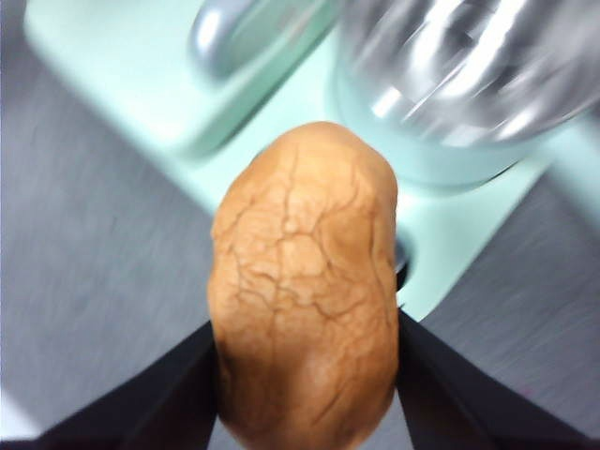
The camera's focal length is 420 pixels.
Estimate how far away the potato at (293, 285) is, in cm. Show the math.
True size ≈ 4.4 cm
Opposite edges: (208, 285), (396, 285)
Apparent size = 396 - 208 = 188 px
Depth = focal length × true size / apparent size = 420 × 4.4 / 188 = 9.8 cm
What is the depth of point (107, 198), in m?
0.358
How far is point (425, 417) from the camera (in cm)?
9.2
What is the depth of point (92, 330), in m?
0.334
